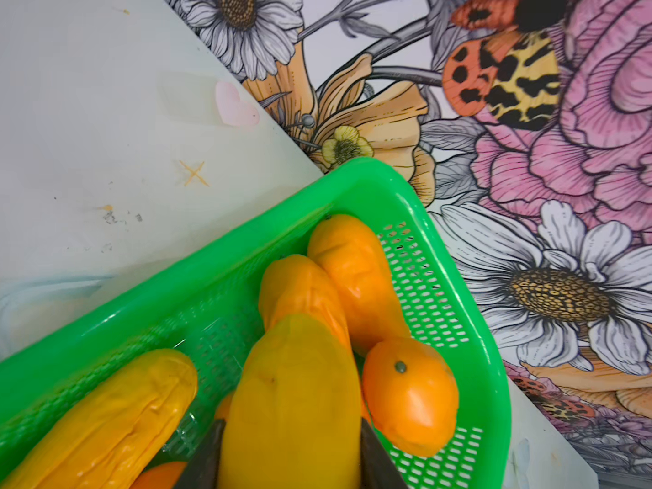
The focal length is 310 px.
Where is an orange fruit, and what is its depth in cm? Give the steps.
Position in the image: (410, 387)
Opposite edges: (390, 338), (434, 454)
Size in pixels = sqrt((434 - 390)**2 + (454 - 338)**2) = 124 px
Physical size ~ 8.1 cm
Depth = focal length * physical size / size in pixels = 310 * 8.1 / 124 = 20.2 cm
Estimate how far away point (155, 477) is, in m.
0.17
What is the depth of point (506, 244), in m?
0.33
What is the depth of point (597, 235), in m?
0.29
